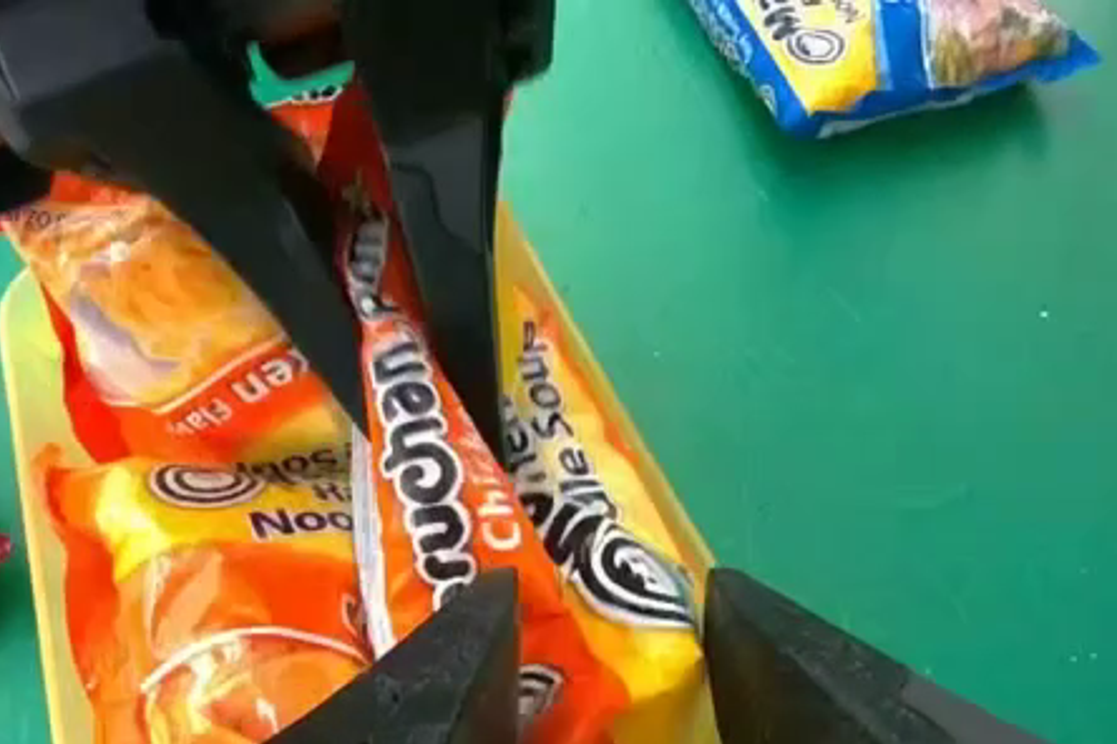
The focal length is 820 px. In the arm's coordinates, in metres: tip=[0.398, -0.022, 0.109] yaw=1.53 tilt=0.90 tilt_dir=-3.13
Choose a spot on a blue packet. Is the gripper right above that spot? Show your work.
Blue packet: at (849, 64)
Spot straight below the gripper: (615, 602)
Error right in the picture ≈ 0.093 m
Error up in the picture ≈ 0.225 m
Picture right, in the arm's axes = (cos(yaw), sin(yaw)) = (cos(1.53), sin(1.53)) = (0.041, 0.999)
Picture up, in the arm's axes = (-sin(yaw), cos(yaw)) = (-0.999, 0.041)
Move = error right * picture right + error up * picture up = 0.093 * (0.041, 0.999) + 0.225 * (-0.999, 0.041) = (-0.221, 0.102) m
New position = tip + move = (0.398, -0.022) + (-0.221, 0.102) = (0.177, 0.080) m
Length of the move = sqrt((-0.221)^2 + 0.102^2) = 0.243 m
Lined up (within 0.02 m)? 0.243 >= 0.02, so no
